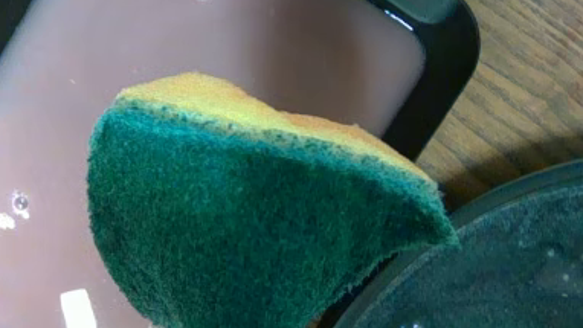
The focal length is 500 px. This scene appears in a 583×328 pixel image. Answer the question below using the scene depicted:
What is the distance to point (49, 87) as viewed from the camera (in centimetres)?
22.4

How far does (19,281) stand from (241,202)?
0.671 ft

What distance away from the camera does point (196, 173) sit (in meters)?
0.07

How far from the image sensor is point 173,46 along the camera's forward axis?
0.23m

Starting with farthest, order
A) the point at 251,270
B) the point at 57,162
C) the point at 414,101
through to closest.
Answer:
the point at 414,101
the point at 57,162
the point at 251,270

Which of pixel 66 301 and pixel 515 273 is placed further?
pixel 515 273

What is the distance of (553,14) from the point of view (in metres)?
0.26

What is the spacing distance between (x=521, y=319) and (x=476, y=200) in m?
0.07

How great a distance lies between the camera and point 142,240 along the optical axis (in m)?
0.08

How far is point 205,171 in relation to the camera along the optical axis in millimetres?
73

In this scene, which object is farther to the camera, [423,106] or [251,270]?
[423,106]

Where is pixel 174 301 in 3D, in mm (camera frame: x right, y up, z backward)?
(-19, -22, -77)

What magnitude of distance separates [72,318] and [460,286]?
19.6 centimetres

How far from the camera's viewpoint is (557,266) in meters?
0.27

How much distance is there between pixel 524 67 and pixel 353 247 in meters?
0.22

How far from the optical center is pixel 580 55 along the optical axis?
0.27 m

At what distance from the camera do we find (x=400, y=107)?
25.0 cm

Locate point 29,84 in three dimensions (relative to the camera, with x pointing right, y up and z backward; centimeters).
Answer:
(-12.3, 3.8, -22.2)

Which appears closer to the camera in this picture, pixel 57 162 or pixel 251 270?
pixel 251 270

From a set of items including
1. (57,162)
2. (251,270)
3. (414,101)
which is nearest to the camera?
(251,270)

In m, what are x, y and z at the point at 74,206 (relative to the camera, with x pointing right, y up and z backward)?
(-0.105, -0.021, -0.228)

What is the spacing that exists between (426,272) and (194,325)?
0.661ft
